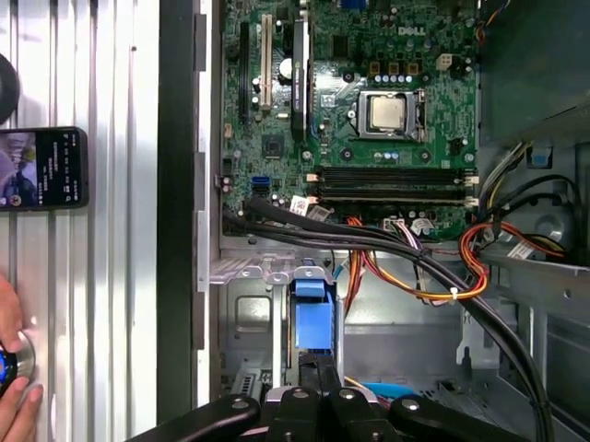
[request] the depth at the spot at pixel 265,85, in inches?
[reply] approximately 13.3 in
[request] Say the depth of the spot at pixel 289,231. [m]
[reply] approximately 0.279 m
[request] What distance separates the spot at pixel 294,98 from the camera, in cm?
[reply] approximately 28.0 cm
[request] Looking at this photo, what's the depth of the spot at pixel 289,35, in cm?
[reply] approximately 34.2 cm
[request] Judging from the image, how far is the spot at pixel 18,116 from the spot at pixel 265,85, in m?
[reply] approximately 0.253 m
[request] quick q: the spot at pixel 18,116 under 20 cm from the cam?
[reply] no
